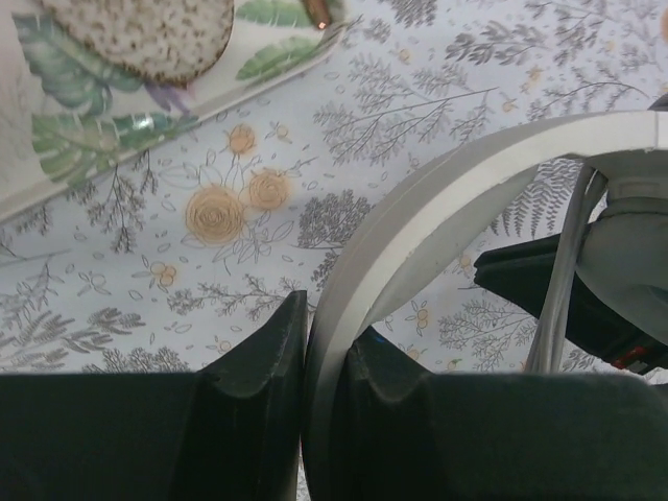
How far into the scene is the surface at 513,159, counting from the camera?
9.2 cm.
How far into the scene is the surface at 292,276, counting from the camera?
30.6 cm.
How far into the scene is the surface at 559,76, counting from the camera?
37.2 cm.
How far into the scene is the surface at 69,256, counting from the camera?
25.6 cm.
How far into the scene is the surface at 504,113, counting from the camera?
35.5 cm.
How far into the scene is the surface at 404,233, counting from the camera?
9.3 cm.
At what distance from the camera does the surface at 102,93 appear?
24.7 cm.
